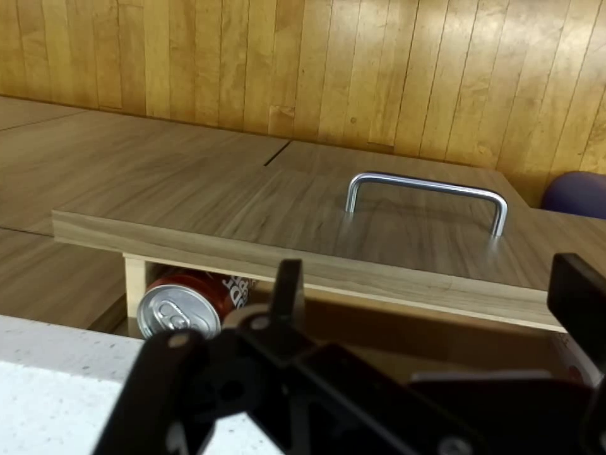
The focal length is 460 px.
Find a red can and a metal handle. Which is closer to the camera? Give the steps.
Red can: at (189, 301), depth: about 27.4 cm
Metal handle: at (368, 177), depth: about 31.7 cm
Comparison: 27.4 < 31.7
Closer: red can
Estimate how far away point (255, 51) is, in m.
0.992
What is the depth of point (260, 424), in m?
0.113
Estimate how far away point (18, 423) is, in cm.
25.6
